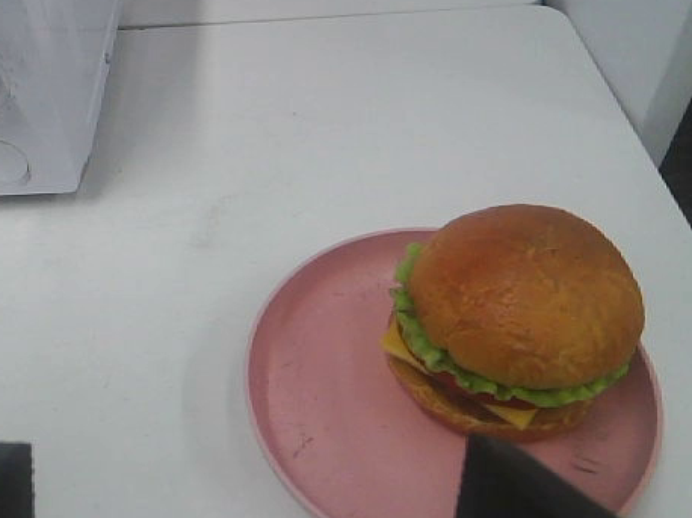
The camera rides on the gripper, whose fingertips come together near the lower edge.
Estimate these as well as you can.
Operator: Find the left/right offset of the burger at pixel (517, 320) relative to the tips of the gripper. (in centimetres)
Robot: 12.5 centimetres to the right
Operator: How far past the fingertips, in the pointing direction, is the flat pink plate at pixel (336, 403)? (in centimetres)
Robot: 26.7 centimetres
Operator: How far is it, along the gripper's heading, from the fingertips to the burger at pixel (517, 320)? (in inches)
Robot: 8.1 inches
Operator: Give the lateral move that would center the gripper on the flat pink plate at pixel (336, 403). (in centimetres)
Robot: 5.6 centimetres to the right
